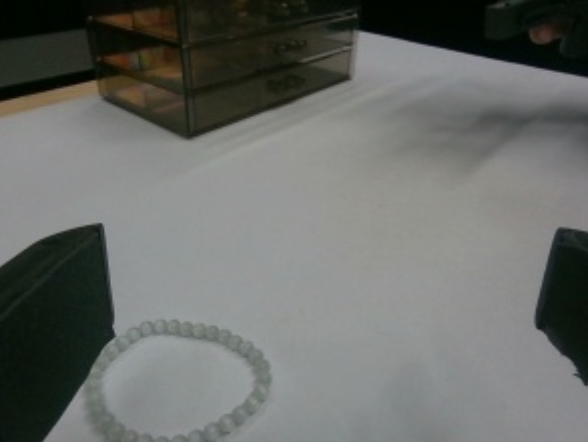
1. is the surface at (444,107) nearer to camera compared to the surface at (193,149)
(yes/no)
No
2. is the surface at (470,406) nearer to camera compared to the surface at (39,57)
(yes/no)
Yes
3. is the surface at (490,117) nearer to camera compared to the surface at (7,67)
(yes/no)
Yes
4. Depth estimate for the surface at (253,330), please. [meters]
Around 0.192 metres
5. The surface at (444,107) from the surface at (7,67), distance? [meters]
Around 1.459 metres
